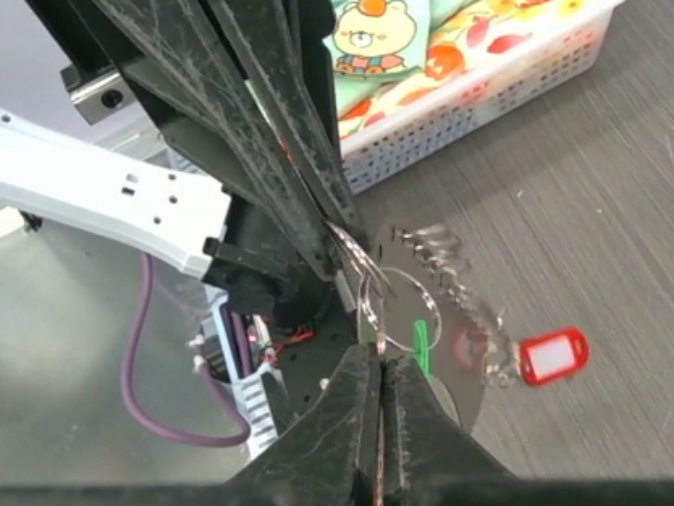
[INFO] sensor-to-point at (50, 324) distance: 72.2 centimetres
[INFO] camera-nearest of the point at (634, 81) and the point at (631, 369): the point at (631, 369)
[INFO] the point at (170, 419) or the point at (18, 178) farther away: the point at (170, 419)
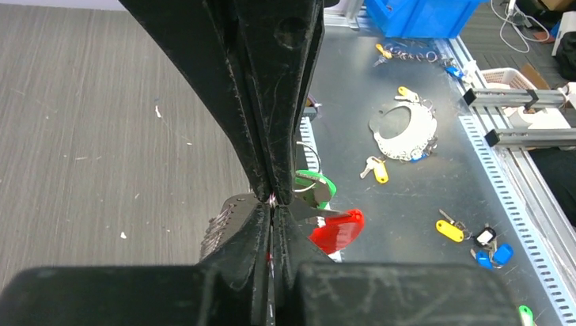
[INFO] sensor-to-point at (553, 151) distance: 76.8 centimetres
[INFO] camera-nearest of the point at (435, 81) and the point at (320, 134): the point at (320, 134)
[INFO] the point at (346, 171) or the point at (47, 250) farther away: the point at (346, 171)
